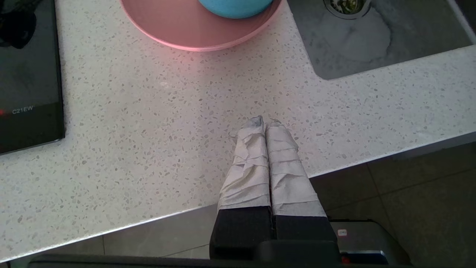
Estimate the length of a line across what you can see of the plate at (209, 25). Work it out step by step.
Actual span ≈ 14.9 cm
Endpoints: (134, 25), (267, 25)
Span in pixels = 267 - 134 = 133 px
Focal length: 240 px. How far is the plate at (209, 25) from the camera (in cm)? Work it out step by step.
Distance from the camera = focal length * actual span / span in pixels = 240 * 14.9 / 133 = 26.9 cm
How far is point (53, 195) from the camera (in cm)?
24.9
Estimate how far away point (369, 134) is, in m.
0.262
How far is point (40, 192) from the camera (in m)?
0.249
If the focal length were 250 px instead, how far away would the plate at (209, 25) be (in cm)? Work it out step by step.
Distance from the camera = focal length * actual span / span in pixels = 250 * 14.9 / 133 = 28.0 cm
